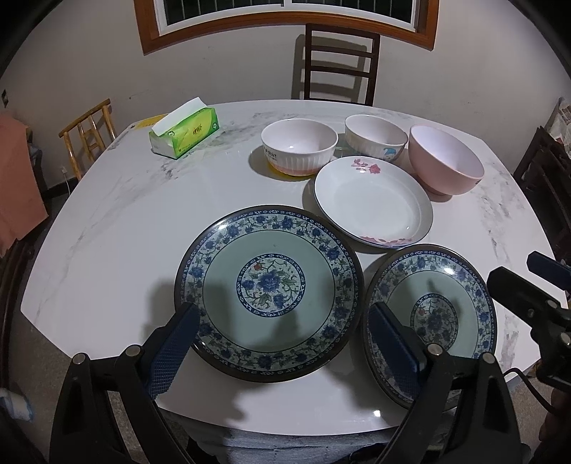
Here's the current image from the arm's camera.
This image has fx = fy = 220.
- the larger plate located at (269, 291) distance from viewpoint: 223 millimeters
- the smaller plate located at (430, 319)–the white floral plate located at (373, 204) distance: 176 millimeters
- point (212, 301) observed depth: 215 millimeters
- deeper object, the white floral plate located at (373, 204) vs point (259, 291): The white floral plate located at (373, 204)
